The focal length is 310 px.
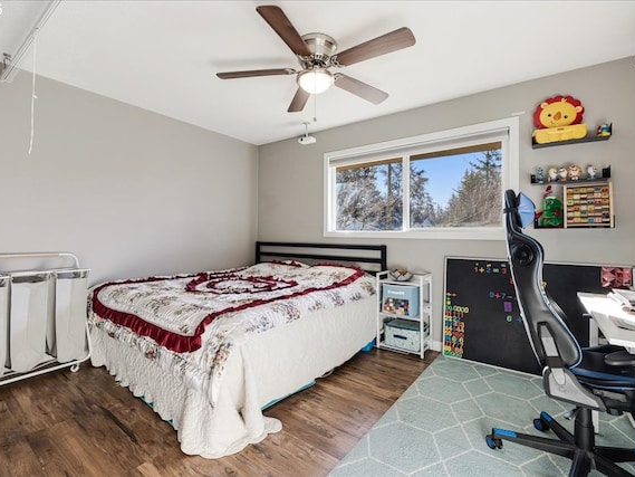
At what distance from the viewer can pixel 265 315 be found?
202 centimetres

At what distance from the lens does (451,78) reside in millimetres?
2740

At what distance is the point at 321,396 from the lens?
2346 mm

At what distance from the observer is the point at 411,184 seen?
11.5ft

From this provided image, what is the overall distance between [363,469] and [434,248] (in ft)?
7.17

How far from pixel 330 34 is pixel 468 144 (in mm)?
1789

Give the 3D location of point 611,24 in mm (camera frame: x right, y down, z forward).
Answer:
(1865, -1365, 2064)

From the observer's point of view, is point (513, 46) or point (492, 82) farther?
point (492, 82)

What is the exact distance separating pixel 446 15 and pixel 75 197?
3.36 m

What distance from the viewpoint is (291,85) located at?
9.42 ft

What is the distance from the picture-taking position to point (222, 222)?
4253 mm

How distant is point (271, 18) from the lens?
1.61 m

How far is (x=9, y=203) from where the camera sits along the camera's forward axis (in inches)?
99.3

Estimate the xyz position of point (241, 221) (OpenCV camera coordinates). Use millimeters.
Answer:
(-1110, -242, 4525)

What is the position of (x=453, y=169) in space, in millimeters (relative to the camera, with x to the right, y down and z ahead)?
(1392, -711, 3277)

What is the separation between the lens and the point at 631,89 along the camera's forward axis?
2.42m

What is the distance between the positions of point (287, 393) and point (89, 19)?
2791 mm

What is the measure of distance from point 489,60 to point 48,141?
376 centimetres

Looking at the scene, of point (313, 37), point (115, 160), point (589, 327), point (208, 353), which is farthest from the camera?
point (115, 160)

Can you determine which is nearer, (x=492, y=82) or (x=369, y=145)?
(x=492, y=82)

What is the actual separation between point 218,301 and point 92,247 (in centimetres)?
170

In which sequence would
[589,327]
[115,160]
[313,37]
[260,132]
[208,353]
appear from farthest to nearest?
[260,132] > [115,160] > [589,327] > [313,37] > [208,353]

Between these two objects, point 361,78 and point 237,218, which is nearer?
point 361,78
